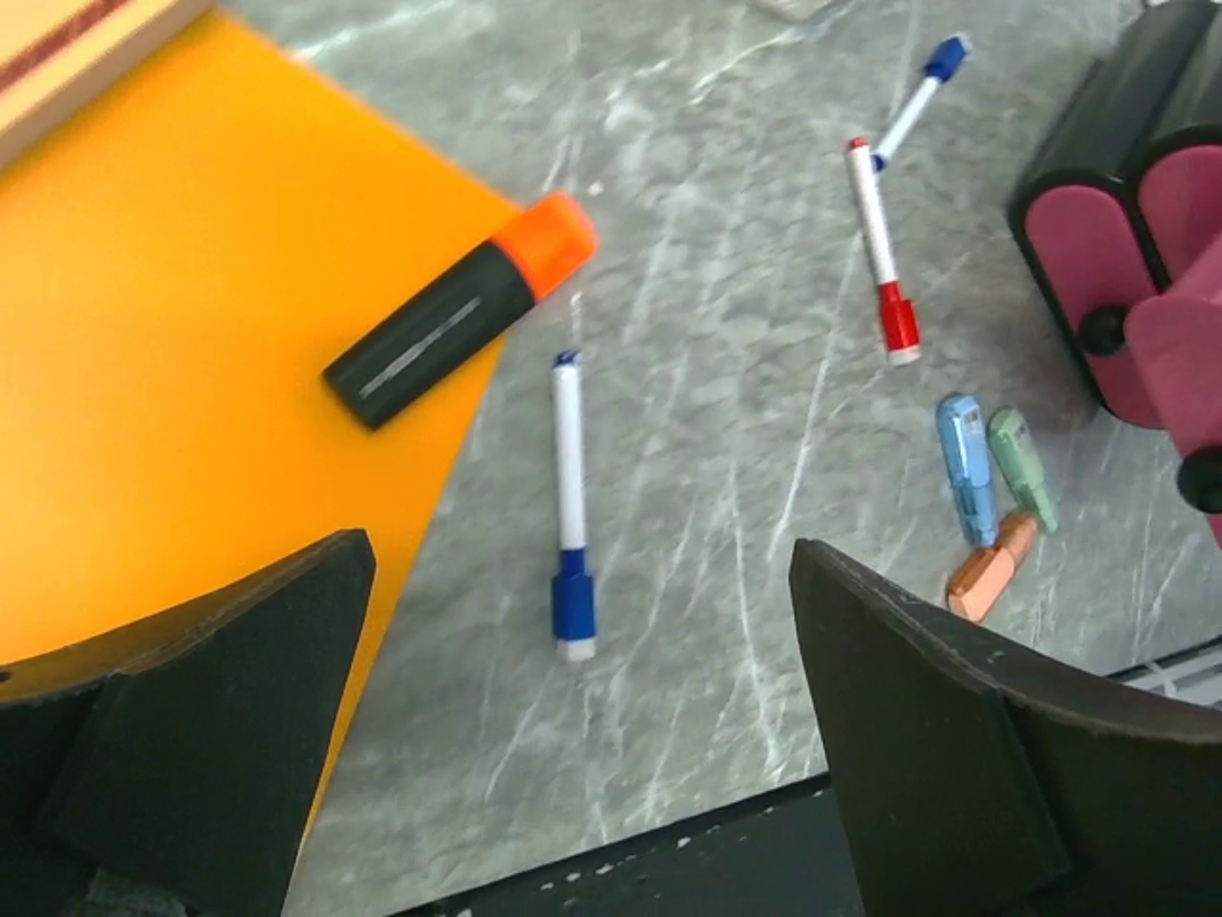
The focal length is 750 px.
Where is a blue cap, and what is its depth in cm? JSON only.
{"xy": [951, 52], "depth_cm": 39.4}
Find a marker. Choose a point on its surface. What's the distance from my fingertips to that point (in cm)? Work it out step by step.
Where the fingertips would meet: pixel (578, 552), depth ≈ 14.9 cm
Marker: pixel (902, 333), depth ≈ 36.9 cm
Forward = object depth - fingertip depth = 36.9 - 14.9 = 22.0 cm
Right of the fingertips ≈ 15.2 cm
Down from the fingertips ≈ -8.2 cm
Total distance = sqrt(forward^2 + right^2 + down^2) = sqrt(22.0^2 + 15.2^2 + (-8.2)^2) = 28.0 cm
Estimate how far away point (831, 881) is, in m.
0.351
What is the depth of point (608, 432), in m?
0.291
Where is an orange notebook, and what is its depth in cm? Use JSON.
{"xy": [214, 230], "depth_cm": 21.7}
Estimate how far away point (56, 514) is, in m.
0.195
